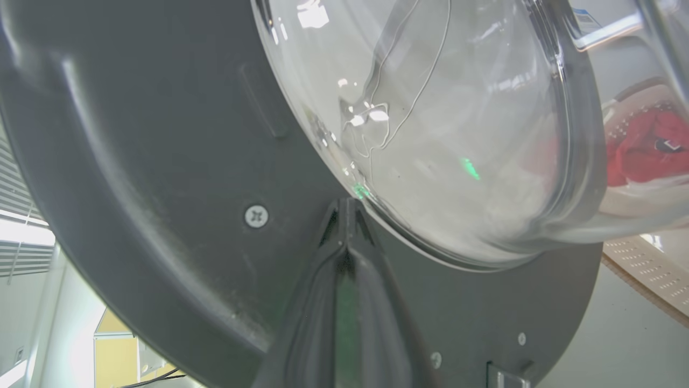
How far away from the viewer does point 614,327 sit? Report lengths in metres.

0.427 m

